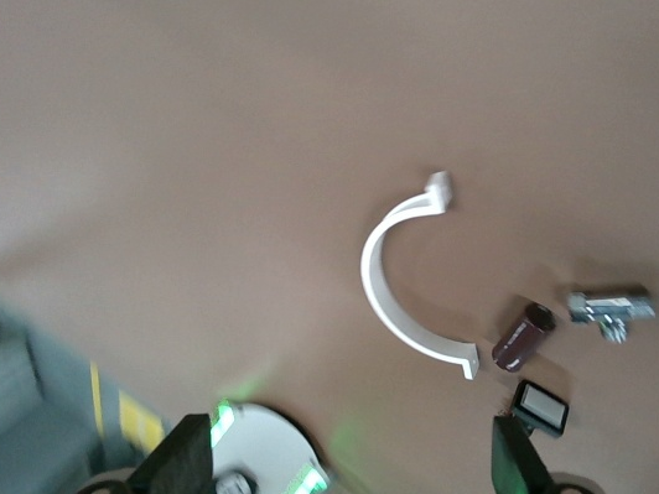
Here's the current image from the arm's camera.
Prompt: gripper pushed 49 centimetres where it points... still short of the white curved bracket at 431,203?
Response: No.

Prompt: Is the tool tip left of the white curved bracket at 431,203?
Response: Yes.

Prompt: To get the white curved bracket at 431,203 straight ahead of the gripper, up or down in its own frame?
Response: Up.

